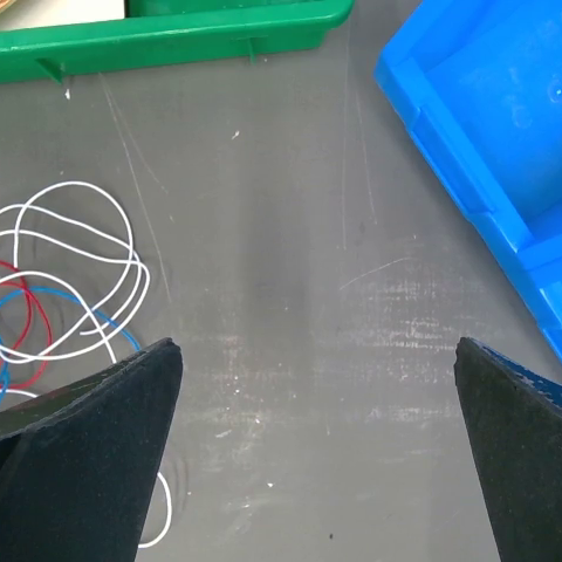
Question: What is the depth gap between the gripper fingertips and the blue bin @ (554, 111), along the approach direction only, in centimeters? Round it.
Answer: 22 centimeters

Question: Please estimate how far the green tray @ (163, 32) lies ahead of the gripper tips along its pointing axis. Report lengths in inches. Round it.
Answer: 7 inches

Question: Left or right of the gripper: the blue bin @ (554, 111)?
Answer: right

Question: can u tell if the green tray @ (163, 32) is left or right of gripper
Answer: left

